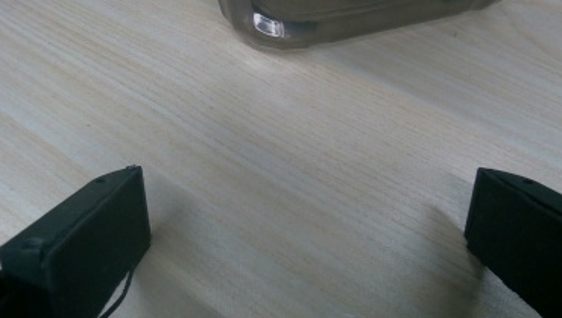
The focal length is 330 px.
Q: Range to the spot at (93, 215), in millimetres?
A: 62 mm
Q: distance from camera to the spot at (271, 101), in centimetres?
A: 11.9 cm
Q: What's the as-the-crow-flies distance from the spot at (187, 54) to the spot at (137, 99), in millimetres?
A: 27 mm
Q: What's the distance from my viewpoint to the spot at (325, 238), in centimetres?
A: 9.7 cm
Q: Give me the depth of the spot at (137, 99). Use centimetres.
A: 11.9 cm
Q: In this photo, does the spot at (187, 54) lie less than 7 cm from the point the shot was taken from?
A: no
